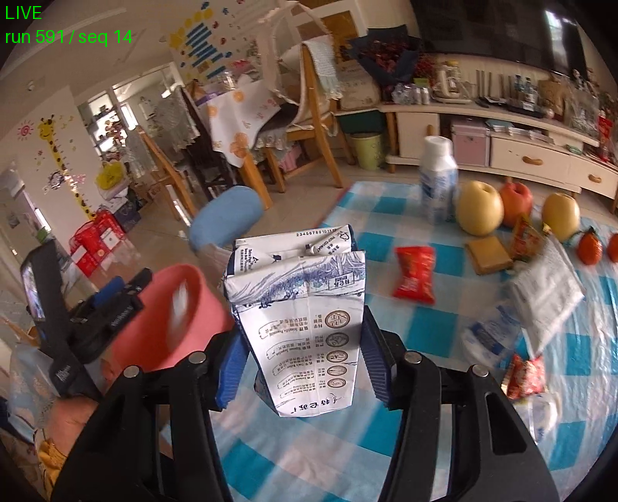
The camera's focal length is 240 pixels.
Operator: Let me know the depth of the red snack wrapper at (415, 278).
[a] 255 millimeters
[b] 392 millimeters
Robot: a
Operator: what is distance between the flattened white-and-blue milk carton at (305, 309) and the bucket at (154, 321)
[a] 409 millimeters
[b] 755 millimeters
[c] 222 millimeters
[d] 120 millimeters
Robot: a
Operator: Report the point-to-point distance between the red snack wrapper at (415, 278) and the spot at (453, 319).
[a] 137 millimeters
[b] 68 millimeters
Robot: b
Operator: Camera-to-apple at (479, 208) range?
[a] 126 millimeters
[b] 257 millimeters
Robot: b
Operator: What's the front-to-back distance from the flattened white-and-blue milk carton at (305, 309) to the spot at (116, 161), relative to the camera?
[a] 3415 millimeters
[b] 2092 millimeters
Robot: b
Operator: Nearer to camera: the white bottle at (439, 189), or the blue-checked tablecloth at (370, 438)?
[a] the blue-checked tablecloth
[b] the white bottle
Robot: a
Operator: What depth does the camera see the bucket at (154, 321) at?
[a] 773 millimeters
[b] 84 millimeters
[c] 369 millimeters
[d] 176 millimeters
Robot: c
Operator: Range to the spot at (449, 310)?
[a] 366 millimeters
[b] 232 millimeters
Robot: b
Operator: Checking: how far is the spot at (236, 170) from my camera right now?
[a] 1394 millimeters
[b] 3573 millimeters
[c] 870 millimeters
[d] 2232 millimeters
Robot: a
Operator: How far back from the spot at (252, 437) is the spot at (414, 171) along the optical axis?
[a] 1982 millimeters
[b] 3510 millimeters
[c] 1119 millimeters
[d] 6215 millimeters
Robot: c
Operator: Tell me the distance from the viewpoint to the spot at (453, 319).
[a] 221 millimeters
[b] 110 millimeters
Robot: a
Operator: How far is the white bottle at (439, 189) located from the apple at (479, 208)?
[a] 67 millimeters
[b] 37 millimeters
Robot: a
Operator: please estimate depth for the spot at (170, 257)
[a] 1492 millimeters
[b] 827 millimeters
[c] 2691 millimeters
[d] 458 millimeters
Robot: a
